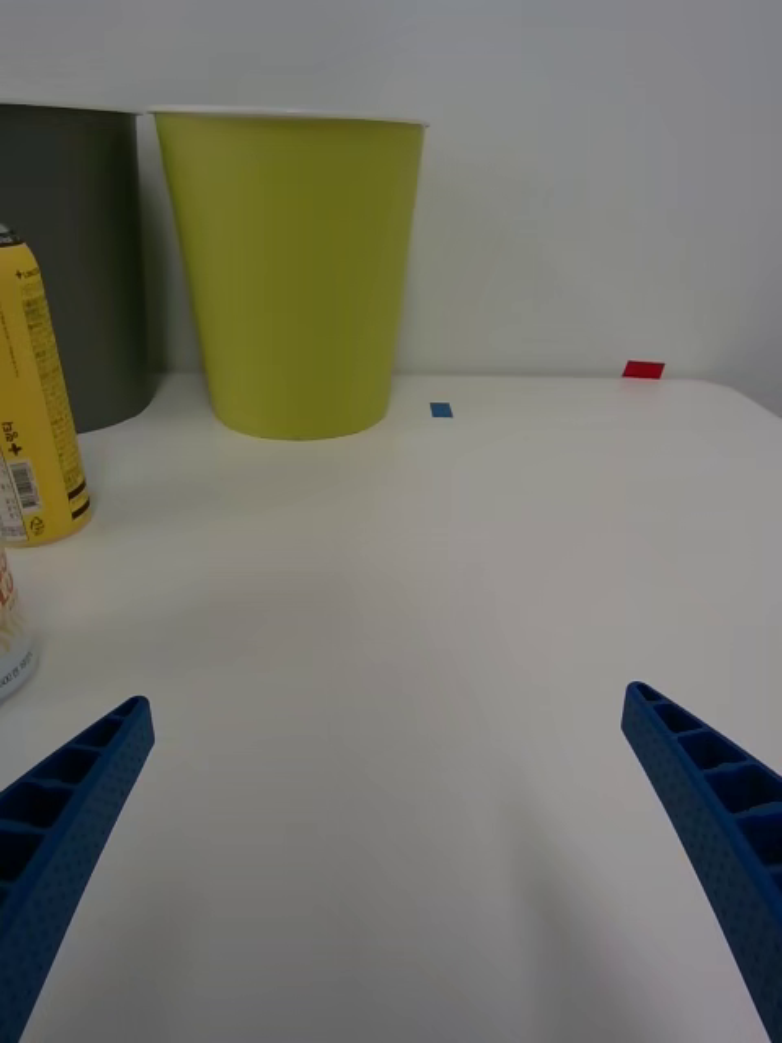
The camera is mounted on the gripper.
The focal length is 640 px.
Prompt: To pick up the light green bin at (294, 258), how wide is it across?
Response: Probably around 7 inches.

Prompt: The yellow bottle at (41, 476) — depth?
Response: 14 inches from the camera.

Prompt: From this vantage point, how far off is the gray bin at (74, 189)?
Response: I'd estimate 17 inches.

